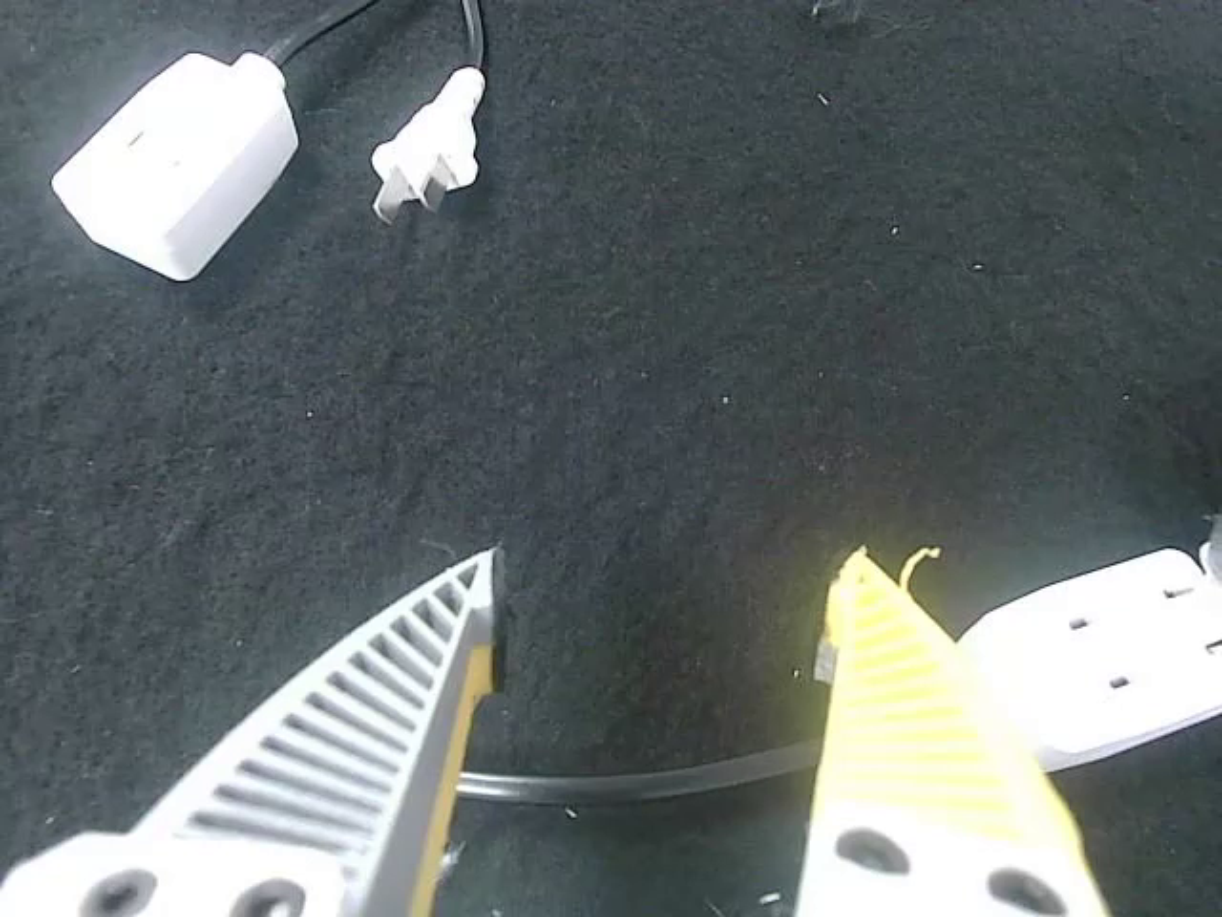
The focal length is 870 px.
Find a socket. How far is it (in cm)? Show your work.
Position in the image: (1108, 650)
Opposite edges: (1080, 575), (1134, 746)
Apparent size = √((1134 - 1080)² + (746 - 575)²) = 179 px
Actual size ≈ 3.2 cm
Distance = focal length × actual size / apparent size = 870 × 3.2 / 179 = 15.6 cm
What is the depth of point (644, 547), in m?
0.183
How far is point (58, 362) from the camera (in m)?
0.192
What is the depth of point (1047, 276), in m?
0.221
